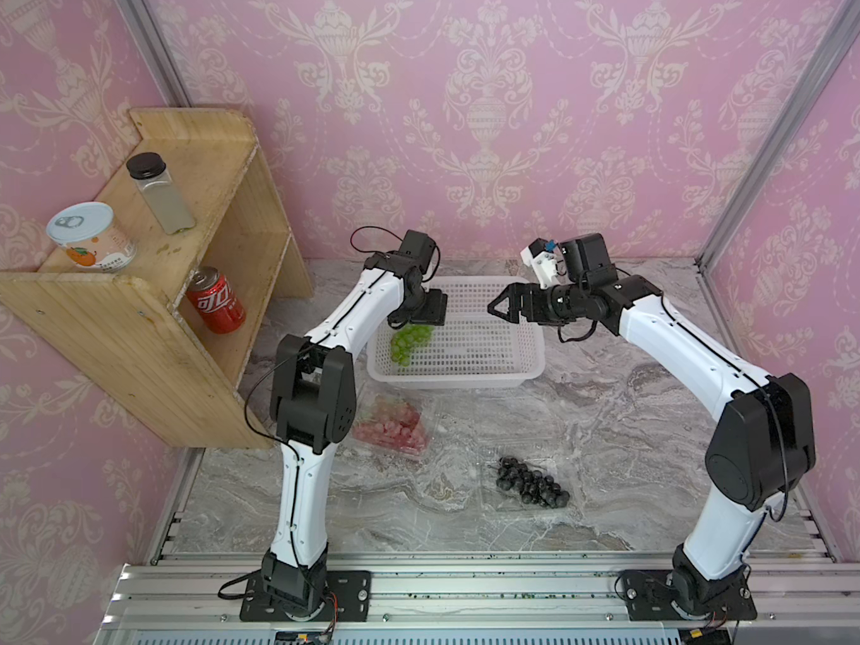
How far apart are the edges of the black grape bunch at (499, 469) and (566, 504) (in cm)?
12.7
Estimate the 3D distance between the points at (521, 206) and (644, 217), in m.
0.313
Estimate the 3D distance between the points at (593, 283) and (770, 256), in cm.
60.0
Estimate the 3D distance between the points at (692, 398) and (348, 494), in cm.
72.0
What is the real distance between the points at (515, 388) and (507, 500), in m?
0.228
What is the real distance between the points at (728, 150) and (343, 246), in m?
0.936
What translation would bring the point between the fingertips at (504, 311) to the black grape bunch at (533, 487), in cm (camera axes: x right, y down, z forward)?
4.9, 31.3, -3.0
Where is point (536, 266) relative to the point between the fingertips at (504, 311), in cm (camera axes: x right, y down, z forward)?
4.8, -7.7, -6.0
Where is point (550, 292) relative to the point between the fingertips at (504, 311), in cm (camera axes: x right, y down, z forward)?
6.6, -3.2, -9.7
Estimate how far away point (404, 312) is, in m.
0.860
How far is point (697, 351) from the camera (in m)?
0.541
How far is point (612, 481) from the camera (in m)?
0.876
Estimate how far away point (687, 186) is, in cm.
108.7
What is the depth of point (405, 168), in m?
1.048
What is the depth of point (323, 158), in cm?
103.3
